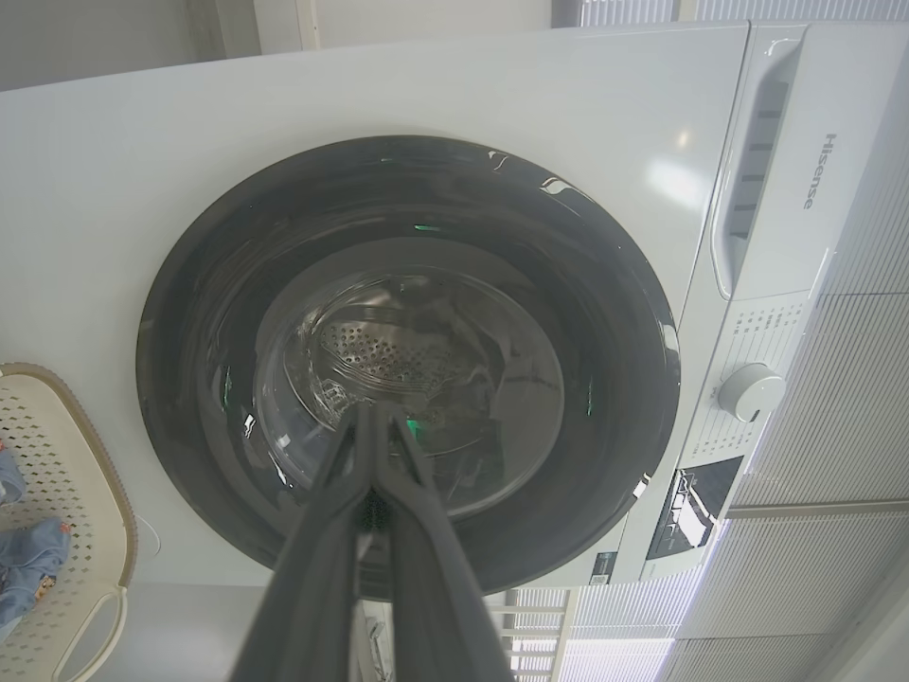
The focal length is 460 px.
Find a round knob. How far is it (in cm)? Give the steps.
Location: (751, 390)
Opposite edges: (732, 415), (770, 369)
Apparent span = √((770 − 732)² + (415 − 369)²) = 60 px
Physical span ≈ 5.3 cm
Distance from the camera = focal length × physical span / apparent span = 460 × 5.3 / 60 = 40.6 cm
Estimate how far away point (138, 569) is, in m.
0.631
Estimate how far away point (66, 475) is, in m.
0.494
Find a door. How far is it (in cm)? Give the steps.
Location: (195, 312)
Opposite edges: (139, 328), (678, 388)
Apparent span = √((678 − 139)² + (388 − 328)²) = 542 px
Physical span ≈ 45.5 cm
Distance from the camera = focal length × physical span / apparent span = 460 × 45.5 / 542 = 38.6 cm
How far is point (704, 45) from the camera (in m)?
0.298
